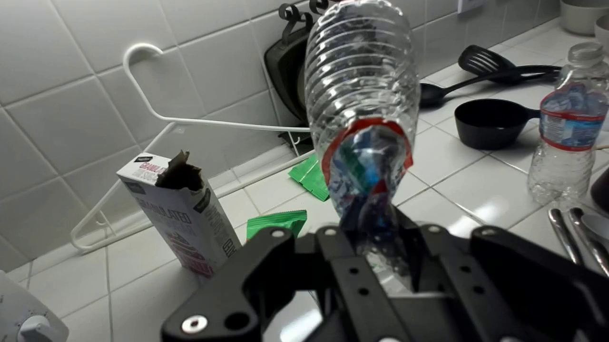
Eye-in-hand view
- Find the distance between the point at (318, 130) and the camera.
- 172 mm
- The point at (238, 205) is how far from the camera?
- 549 mm
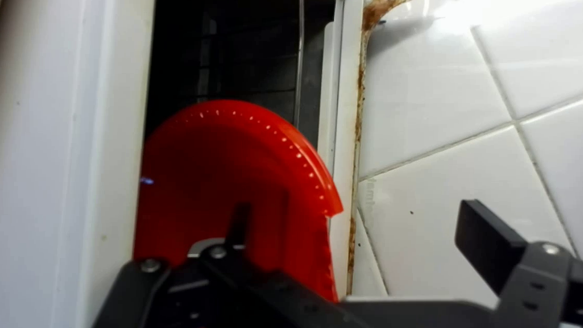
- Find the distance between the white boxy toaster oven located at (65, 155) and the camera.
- 108 mm
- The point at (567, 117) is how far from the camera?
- 224 mm
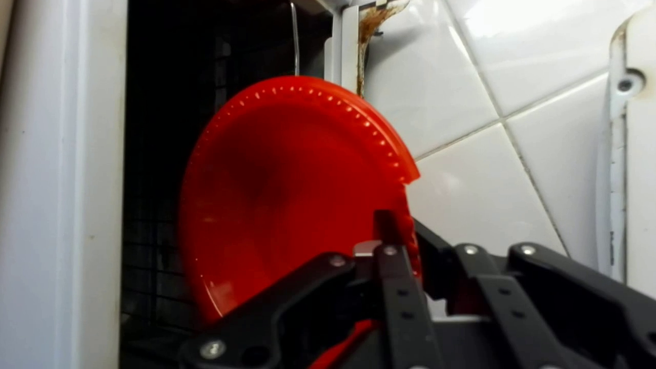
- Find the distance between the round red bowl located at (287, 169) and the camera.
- 207 mm
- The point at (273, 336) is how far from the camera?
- 90 mm
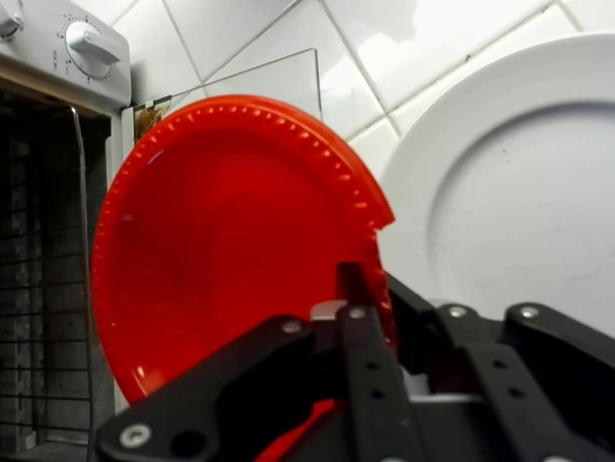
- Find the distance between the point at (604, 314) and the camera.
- 252 mm
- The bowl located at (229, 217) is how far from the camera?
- 209 mm
